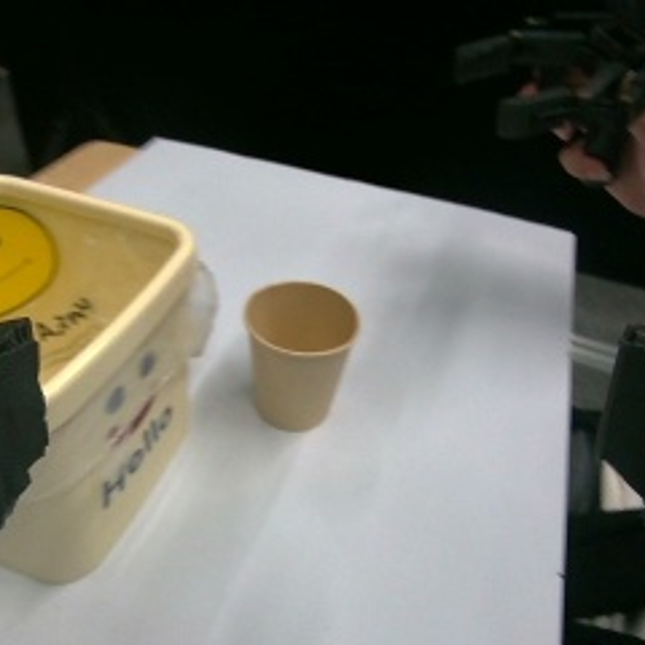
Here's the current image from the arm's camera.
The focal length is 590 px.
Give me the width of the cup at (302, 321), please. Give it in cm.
5.7 cm

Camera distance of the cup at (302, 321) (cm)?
41.5 cm

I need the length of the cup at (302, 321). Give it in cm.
9.8 cm

